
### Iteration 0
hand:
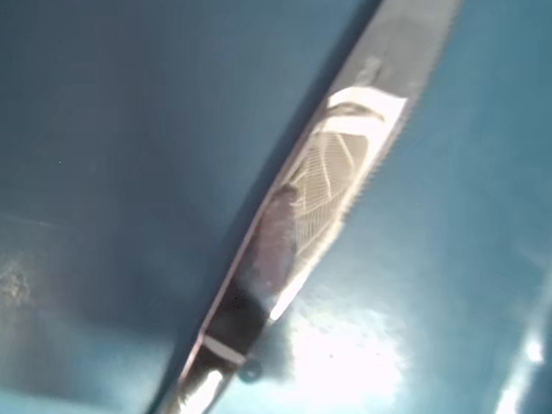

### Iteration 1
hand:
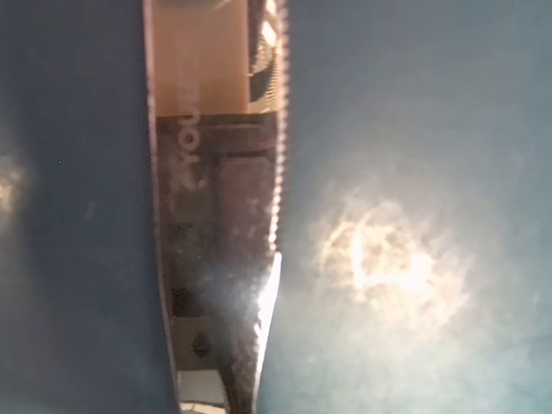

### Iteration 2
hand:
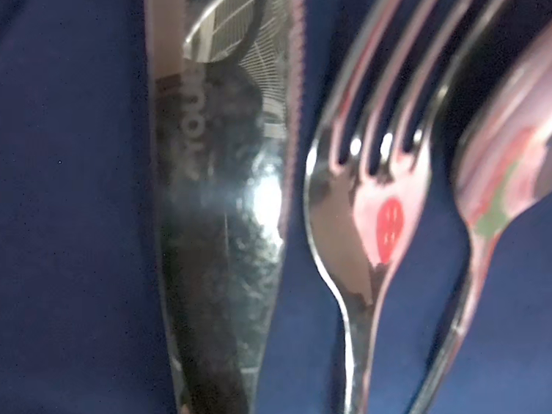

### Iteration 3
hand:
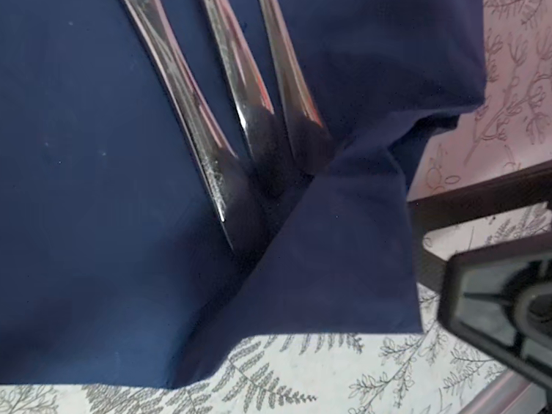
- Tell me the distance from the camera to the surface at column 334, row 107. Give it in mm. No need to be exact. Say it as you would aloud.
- one hundred eighty-five millimetres
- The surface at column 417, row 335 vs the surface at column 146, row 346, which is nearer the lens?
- the surface at column 146, row 346
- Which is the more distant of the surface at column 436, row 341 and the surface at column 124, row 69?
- the surface at column 436, row 341
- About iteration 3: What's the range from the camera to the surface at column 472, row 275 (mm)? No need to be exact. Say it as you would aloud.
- one hundred four millimetres
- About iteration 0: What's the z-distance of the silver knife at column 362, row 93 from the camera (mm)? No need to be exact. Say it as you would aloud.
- ninety-four millimetres
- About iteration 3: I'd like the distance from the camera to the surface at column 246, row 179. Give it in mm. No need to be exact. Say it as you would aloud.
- one hundred sixty-three millimetres
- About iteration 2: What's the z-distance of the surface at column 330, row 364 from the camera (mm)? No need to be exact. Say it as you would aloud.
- ninety-four millimetres
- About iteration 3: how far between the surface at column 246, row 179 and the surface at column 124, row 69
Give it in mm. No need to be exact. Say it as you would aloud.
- fifty-one millimetres
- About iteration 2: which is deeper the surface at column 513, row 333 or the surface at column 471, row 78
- the surface at column 513, row 333
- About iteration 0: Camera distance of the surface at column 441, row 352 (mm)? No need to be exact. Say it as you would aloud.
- one hundred seventeen millimetres
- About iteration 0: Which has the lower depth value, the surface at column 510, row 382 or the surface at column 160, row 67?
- the surface at column 160, row 67
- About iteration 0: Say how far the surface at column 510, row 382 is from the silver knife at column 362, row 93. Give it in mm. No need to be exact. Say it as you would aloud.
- seventy-seven millimetres
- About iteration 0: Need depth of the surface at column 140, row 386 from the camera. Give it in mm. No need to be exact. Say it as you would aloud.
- one hundred four millimetres
